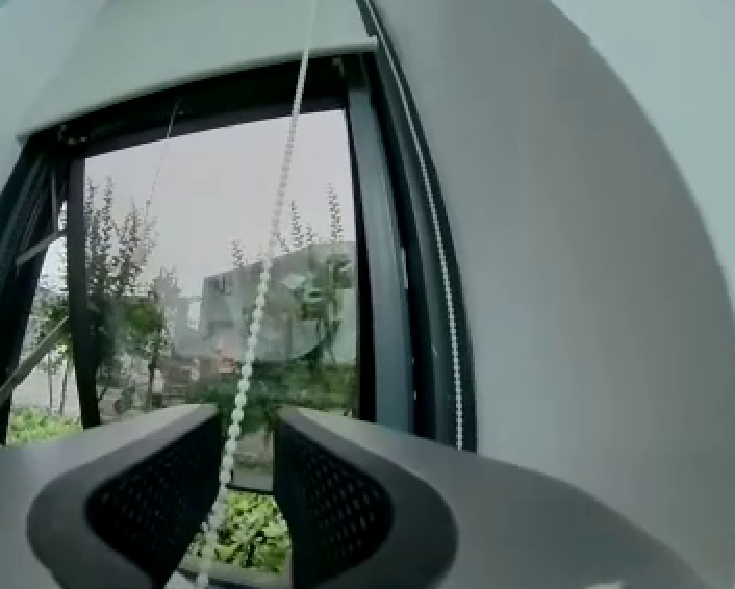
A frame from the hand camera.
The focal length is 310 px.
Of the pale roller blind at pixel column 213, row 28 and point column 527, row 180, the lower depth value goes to point column 527, row 180.
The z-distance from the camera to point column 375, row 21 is 41.7 centimetres.
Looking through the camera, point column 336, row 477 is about 8.0 centimetres away.
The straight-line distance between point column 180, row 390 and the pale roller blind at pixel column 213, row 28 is 72.3 centimetres.
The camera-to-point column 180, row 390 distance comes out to 54.8 centimetres.
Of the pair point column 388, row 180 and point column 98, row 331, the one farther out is point column 98, row 331.
